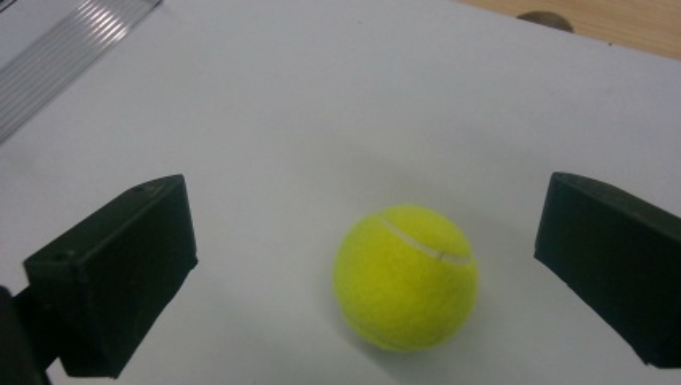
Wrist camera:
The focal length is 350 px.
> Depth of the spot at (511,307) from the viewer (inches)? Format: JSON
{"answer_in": 7.1}
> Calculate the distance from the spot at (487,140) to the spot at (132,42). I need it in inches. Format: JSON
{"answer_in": 13.5}
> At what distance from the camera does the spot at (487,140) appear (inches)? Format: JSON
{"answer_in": 8.8}
